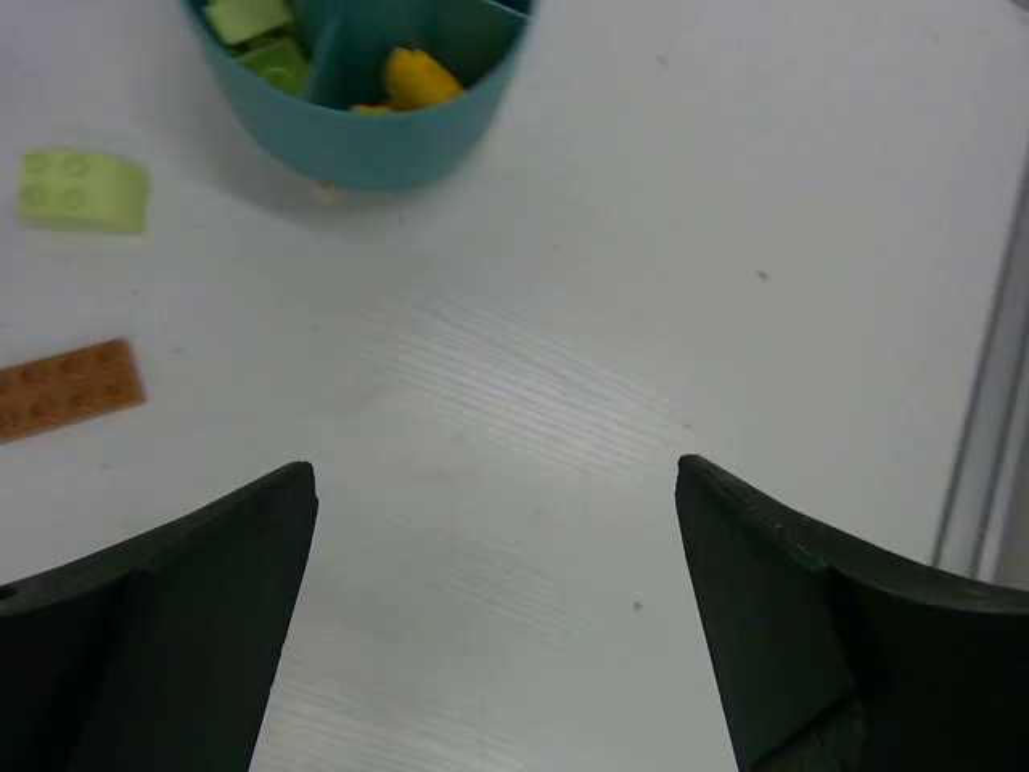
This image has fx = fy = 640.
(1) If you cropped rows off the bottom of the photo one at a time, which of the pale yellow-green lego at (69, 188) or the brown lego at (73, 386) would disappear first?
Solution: The brown lego.
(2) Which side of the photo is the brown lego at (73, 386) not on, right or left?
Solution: Right.
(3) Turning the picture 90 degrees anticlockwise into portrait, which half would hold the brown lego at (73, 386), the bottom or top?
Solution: Bottom.
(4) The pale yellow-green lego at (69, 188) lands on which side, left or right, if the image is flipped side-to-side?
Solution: Right.
